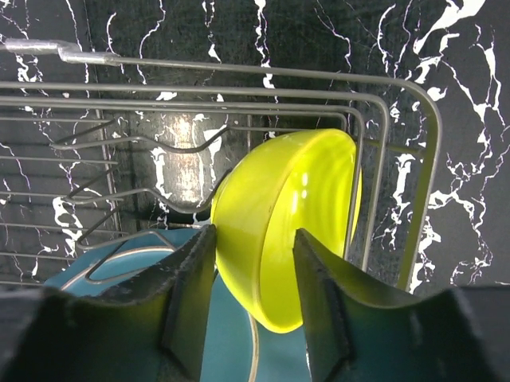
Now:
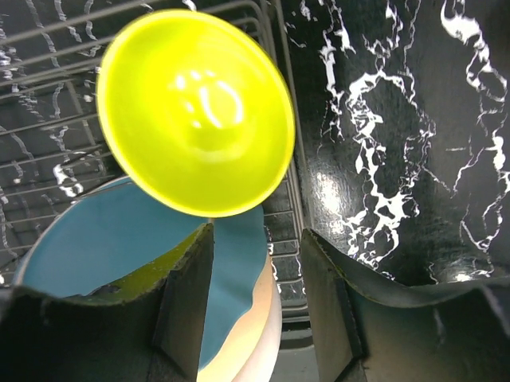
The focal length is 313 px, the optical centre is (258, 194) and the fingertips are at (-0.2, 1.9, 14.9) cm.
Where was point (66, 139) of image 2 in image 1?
[76, 171]
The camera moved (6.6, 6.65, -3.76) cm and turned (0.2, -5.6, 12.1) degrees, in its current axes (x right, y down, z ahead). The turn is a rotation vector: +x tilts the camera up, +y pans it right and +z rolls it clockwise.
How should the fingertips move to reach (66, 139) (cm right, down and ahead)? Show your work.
Match in image 1: (76, 171)
Lens distortion: small
With the camera's turn undone = (76, 171) rotated by (-0.2, 5.6, -12.1) degrees = (114, 207)
Parallax in y = 207 − 139 = 68 px
Pixels from centre = 207 − 194 = 13 px
Depth = (focal length × move down − pixels from centre × move ahead) ÷ parallax = (313 × 6.65 − 13 × (-3.76)) ÷ 68 = (2081.45 − (-48.88)) ÷ 68 = 2130.33 ÷ 68 = 31.3 cm
Right of the camera ≈ -19.4 cm
Down from the camera ≈ -5.6 cm
Offset = (right, down, depth) − fingertips = (-19.4, -5.6, 31.3) − (-0.2, 1.9, 14.9) = (-19.2, -7.5, 16.4) cm
If I closed now, would that point be between the fingertips? no
